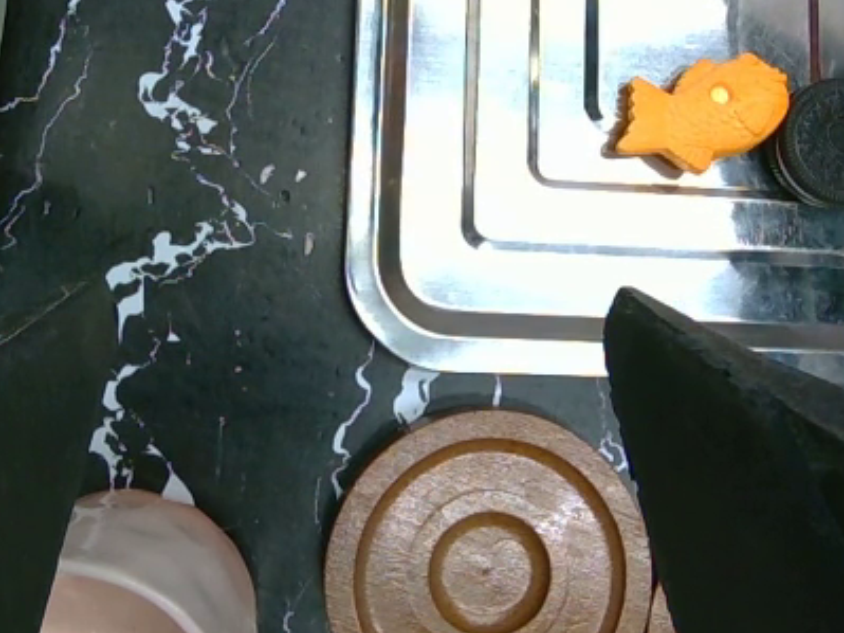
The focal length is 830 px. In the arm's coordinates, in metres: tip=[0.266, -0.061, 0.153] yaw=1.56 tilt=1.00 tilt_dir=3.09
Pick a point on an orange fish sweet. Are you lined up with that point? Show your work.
Orange fish sweet: pixel (722, 109)
Spot straight below the gripper: (333, 308)
Offset right in the image ~ 0.133 m
Offset up in the image ~ 0.069 m
Image right, in the arm's axes = (cos(yaw), sin(yaw)) = (cos(1.56), sin(1.56)) = (0.011, 1.000)
Image up, in the arm's axes = (-sin(yaw), cos(yaw)) = (-1.000, 0.011)
Move = offset right * image right + offset up * image up = 0.133 * (0.011, 1.000) + 0.069 * (-1.000, 0.011) = (-0.068, 0.134) m
Goal = tip + move = (0.266, -0.061) + (-0.068, 0.134) = (0.198, 0.073) m
Distance to move = sqrt((-0.068)**2 + 0.134**2) = 0.150 m
Lined up (within 0.02 m)? 0.150 >= 0.02, so no
